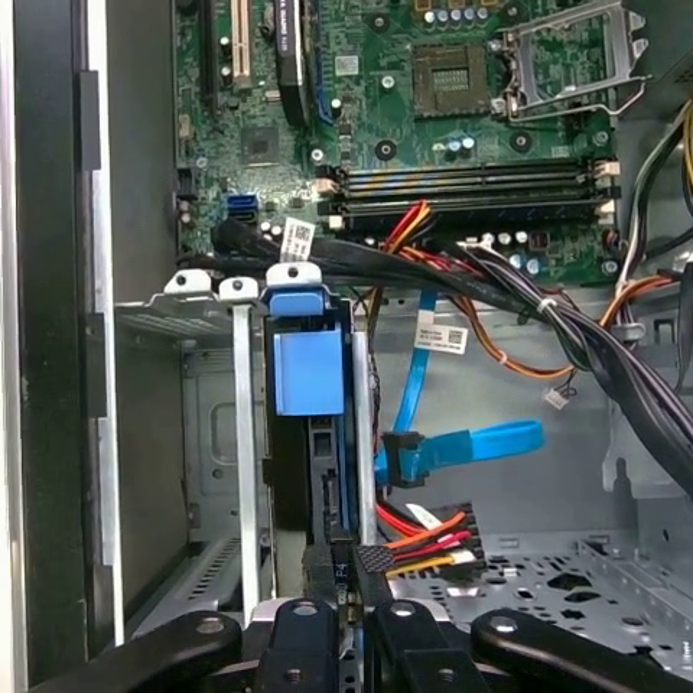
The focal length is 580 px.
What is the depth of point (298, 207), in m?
0.323
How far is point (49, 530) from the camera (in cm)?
16.6
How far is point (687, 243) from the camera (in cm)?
31.6
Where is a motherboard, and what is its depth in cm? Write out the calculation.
Pixel: (331, 114)
Endpoints: (178, 142), (612, 142)
Span in the image = 612 - 178 = 434 px
Actual span ≈ 24.4 cm
Depth = focal length * actual span / span in the image = 580 * 24.4 / 434 = 32.6 cm
